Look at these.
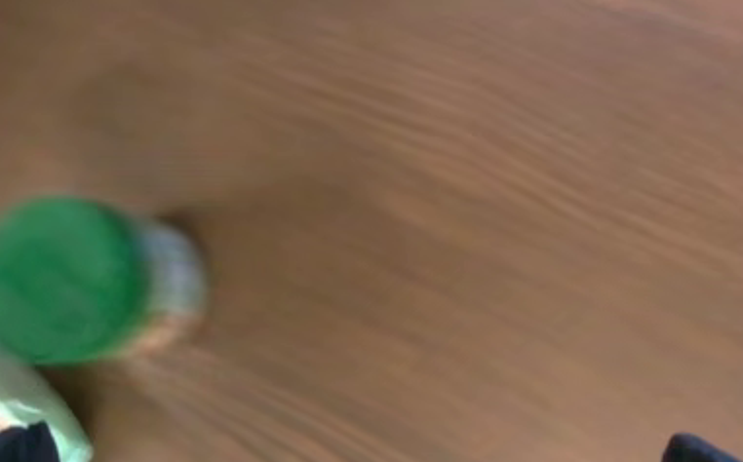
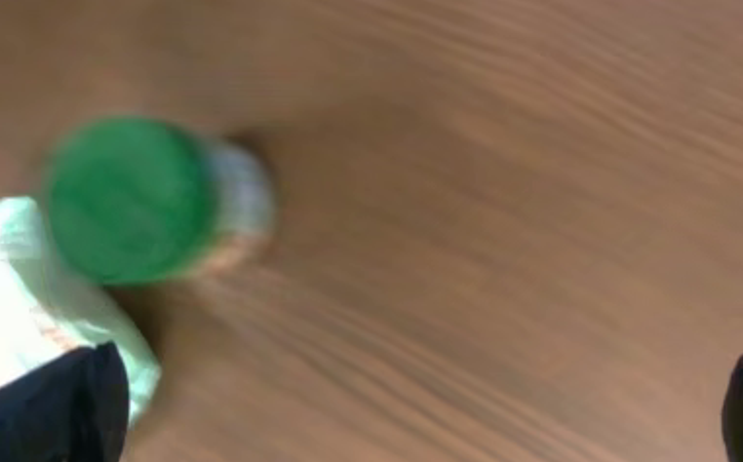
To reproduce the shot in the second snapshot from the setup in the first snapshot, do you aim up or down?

down

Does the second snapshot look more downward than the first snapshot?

yes

